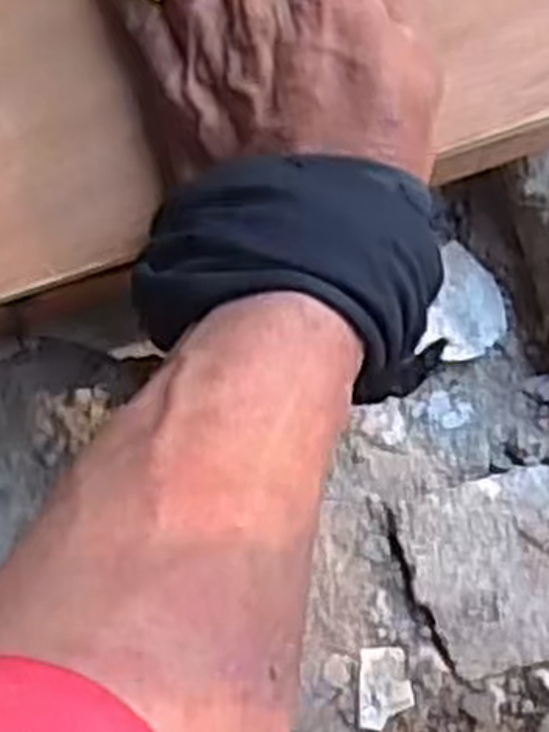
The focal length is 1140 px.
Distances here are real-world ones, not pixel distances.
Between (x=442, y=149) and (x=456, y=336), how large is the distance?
0.331 feet

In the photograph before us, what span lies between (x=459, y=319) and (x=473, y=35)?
12.6 centimetres

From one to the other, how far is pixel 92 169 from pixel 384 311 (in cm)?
13.7

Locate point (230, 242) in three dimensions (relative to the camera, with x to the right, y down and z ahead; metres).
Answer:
(-0.014, -0.039, 0.362)

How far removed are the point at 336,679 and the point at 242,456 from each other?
0.22 meters

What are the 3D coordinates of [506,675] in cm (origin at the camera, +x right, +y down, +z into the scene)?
(9.6, 12.7, 47.4)

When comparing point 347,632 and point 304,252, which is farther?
point 347,632

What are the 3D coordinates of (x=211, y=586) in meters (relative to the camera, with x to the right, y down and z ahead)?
(-0.015, 0.050, 0.262)

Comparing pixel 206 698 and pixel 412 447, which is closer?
pixel 206 698

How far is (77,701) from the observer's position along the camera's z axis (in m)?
0.23

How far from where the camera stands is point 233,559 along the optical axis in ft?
0.89

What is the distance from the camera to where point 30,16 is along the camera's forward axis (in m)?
0.44

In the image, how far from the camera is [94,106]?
43.2 cm

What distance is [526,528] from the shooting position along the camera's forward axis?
47.1 centimetres

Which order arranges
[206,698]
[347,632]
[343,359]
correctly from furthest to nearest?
[347,632] → [343,359] → [206,698]

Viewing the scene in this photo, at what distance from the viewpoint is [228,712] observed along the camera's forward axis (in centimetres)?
25.4

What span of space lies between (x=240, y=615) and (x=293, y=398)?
0.249ft

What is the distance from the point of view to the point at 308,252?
0.35m

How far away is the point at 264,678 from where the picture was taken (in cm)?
26.7

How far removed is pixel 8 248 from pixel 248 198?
4.51 inches

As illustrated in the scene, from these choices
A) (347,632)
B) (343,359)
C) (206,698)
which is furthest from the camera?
(347,632)

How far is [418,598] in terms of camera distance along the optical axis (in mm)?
478
